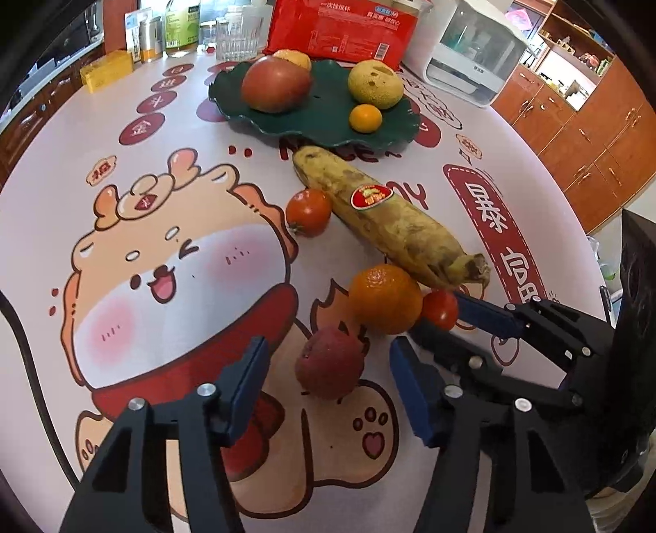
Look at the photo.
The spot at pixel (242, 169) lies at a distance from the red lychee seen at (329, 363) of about 6.2 inches.
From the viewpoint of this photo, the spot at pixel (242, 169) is 7.0 inches away.
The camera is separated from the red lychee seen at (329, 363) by 4.2 inches.
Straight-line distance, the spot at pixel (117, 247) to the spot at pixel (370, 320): 6.7 inches.
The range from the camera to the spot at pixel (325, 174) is 6.0 inches.
